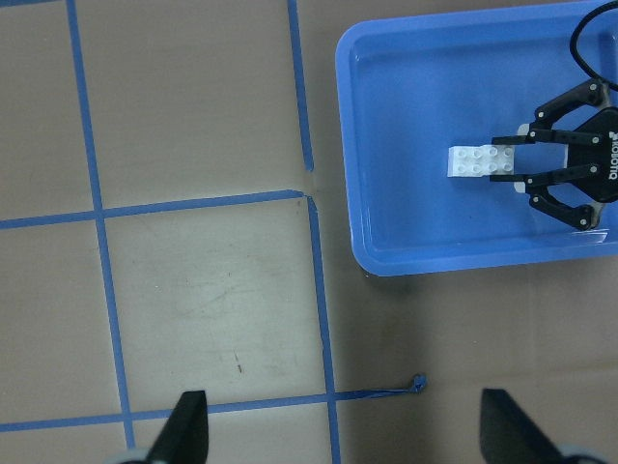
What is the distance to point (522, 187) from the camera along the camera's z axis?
0.45 metres

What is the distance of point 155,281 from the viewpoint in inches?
20.17

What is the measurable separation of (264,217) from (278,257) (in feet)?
0.16

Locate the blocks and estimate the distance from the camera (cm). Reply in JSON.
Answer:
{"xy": [483, 160], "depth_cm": 47.9}

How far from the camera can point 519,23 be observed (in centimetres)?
46.1

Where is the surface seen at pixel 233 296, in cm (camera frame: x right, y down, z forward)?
(-9.2, 7.5, 51.3)

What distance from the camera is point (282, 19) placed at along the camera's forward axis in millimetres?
490

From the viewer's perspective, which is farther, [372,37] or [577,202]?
[577,202]

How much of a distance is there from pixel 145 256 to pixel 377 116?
1.003 ft

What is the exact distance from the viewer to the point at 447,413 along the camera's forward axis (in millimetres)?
523

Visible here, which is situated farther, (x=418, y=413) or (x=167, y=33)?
(x=418, y=413)

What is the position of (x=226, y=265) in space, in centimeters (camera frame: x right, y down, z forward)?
(-9.9, 3.9, 51.1)

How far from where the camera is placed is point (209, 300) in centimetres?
51.4

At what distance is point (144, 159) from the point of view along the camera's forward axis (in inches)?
19.77

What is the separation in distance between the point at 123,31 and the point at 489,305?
51.3 cm

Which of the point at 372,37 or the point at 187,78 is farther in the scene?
the point at 187,78

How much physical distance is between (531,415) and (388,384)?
0.567 ft

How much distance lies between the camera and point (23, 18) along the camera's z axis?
0.49 meters
